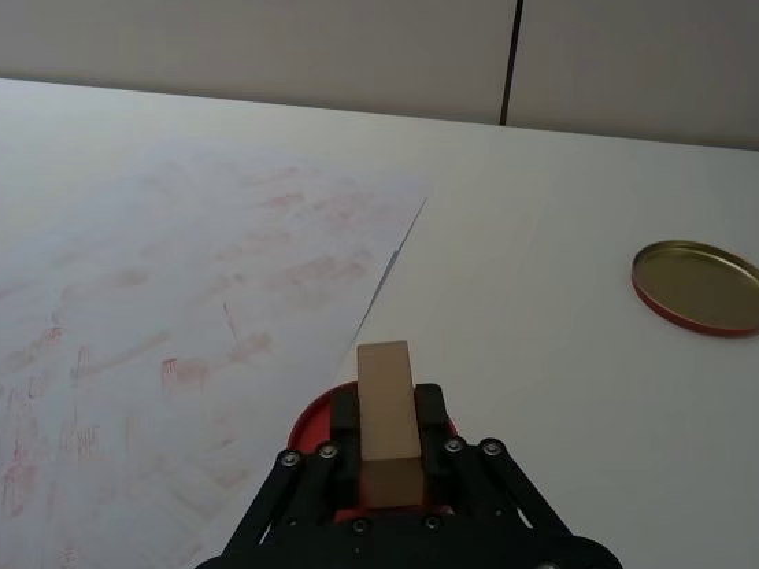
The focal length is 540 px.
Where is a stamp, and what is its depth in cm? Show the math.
Position in the image: (387, 417)
Edges: (359, 426), (418, 423)
Size in pixels = sqrt((418 - 359)**2 + (426 - 423)**2) = 59 px
True size ~ 1.8 cm
Distance = focal length * true size / size in pixels = 540 * 1.8 / 59 = 16.5 cm
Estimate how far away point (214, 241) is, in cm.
30.6
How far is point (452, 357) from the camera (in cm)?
24.3
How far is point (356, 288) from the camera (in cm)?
27.7
